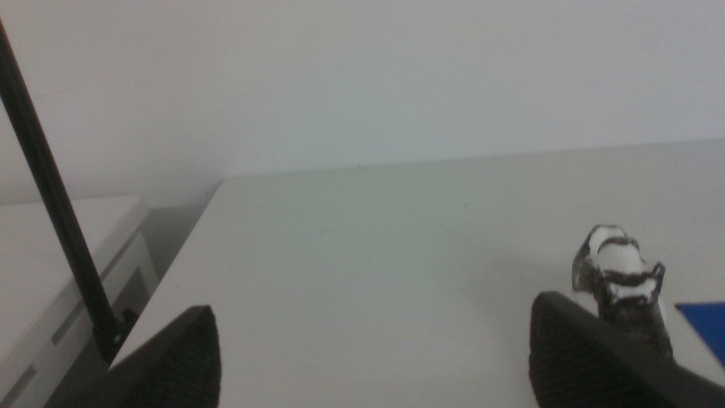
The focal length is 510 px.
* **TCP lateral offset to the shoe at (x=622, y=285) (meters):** right: 0.146
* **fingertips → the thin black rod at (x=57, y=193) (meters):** 0.423
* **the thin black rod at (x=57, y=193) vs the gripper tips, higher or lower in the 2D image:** higher
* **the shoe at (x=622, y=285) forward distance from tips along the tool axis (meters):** 0.159
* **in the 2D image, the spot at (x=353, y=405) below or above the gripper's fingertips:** below
